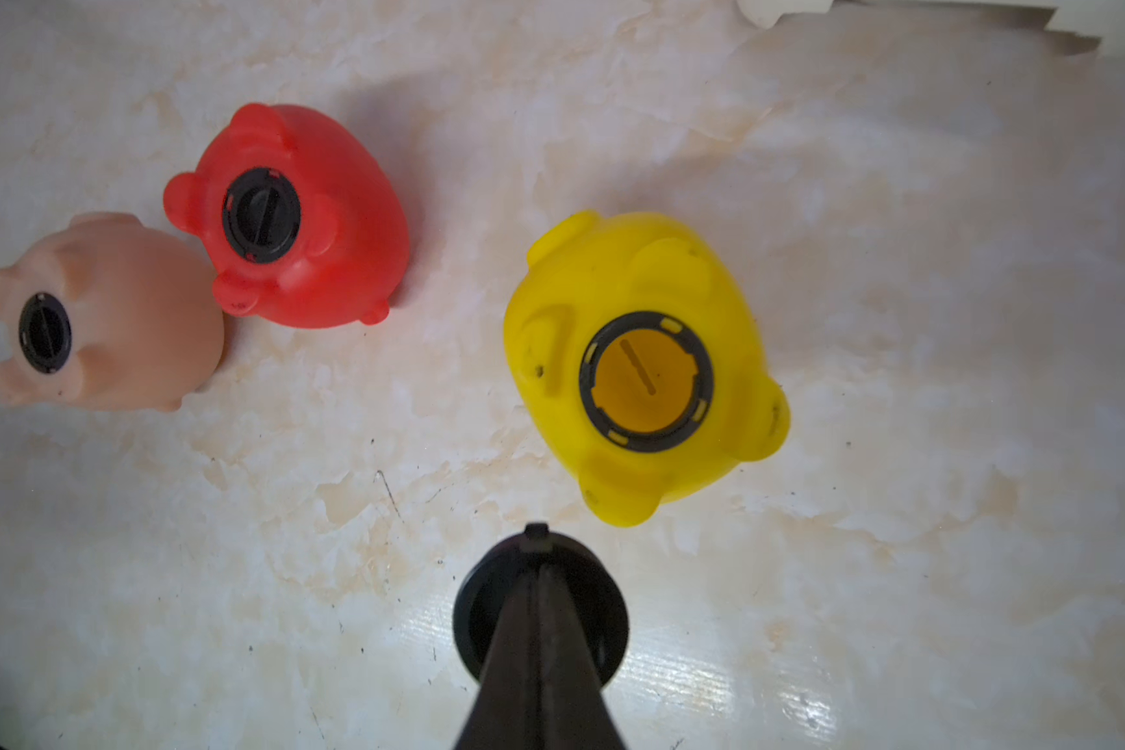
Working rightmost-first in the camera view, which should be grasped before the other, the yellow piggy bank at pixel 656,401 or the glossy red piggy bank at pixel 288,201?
the yellow piggy bank
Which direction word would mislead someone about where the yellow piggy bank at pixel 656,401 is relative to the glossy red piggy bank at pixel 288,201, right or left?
left
